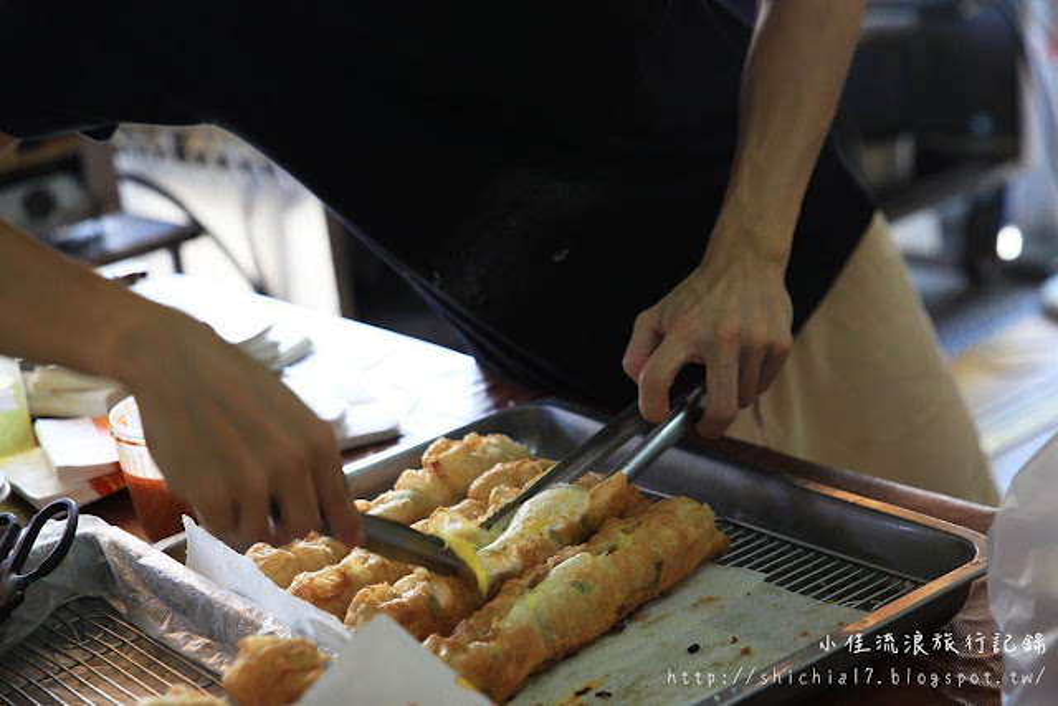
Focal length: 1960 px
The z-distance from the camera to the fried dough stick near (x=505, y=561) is 43 inches.
